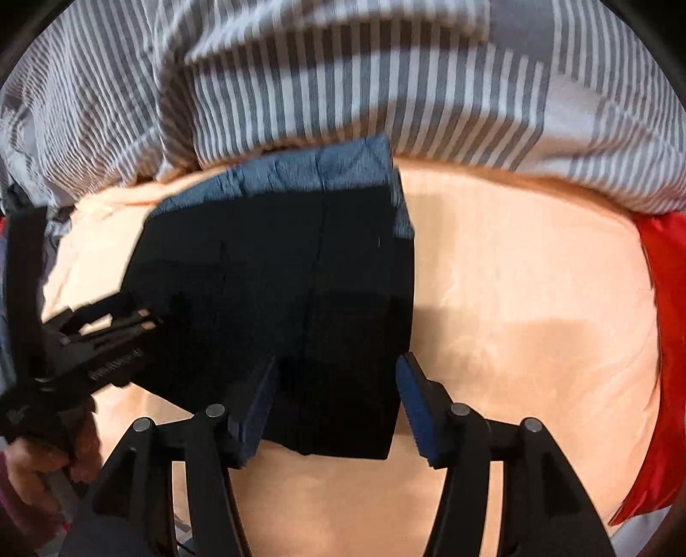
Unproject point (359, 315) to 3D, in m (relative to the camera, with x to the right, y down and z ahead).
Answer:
(0.010, 0.013, 0.140)

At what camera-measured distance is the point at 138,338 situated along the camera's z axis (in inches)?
4.80

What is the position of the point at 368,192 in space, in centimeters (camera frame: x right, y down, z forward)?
(1.8, -6.0, 15.2)

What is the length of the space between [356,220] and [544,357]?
0.18 meters

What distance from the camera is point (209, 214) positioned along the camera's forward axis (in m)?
0.18

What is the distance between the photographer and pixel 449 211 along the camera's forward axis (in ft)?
0.67

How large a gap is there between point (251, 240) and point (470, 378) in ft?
0.60

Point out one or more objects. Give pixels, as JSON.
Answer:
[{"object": "red cloth", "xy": [669, 343]}]

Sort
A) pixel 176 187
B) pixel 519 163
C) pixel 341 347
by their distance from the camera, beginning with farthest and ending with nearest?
pixel 176 187, pixel 519 163, pixel 341 347

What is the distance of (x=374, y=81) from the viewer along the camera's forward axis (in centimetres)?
14.3

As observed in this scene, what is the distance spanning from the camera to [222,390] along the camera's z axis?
147 millimetres

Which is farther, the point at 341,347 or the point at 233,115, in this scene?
the point at 233,115

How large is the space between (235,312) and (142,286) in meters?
0.11

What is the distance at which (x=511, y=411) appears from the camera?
0.15m

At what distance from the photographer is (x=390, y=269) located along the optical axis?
14.5cm

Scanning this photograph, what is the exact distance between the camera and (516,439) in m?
0.06

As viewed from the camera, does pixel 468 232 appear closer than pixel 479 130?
No

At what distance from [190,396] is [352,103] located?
0.24m
